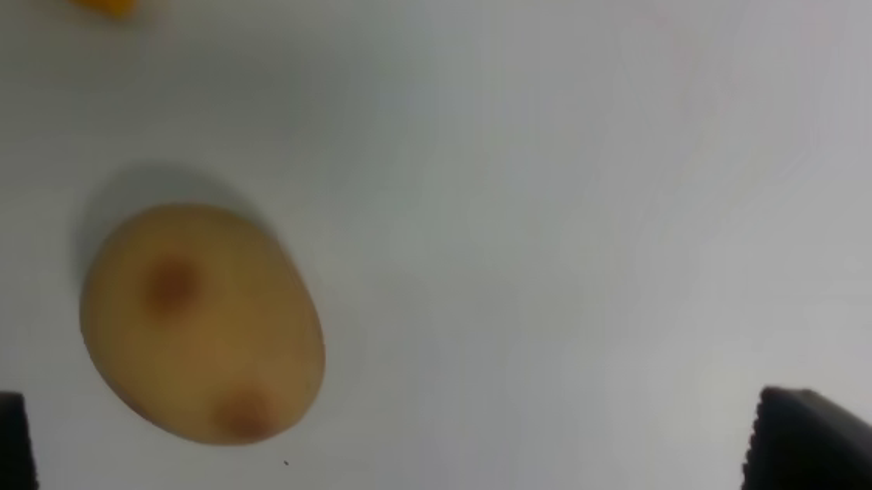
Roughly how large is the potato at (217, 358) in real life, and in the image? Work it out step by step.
Physical size ≈ 7.2 cm
Opposite edges: (139, 216), (263, 440)
Apparent size = √((263 - 139)² + (440 - 216)²) = 256 px
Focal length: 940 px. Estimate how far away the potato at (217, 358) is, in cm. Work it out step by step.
Distance from the camera = focal length · physical size / apparent size = 940 · 7.2 / 256 = 26.4 cm
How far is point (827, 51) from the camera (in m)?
0.297
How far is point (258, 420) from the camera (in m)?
0.257
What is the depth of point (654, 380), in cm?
30.4
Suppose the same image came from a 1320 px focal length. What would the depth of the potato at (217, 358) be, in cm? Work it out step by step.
Distance from the camera = focal length · physical size / apparent size = 1320 · 7.2 / 256 = 37.1 cm
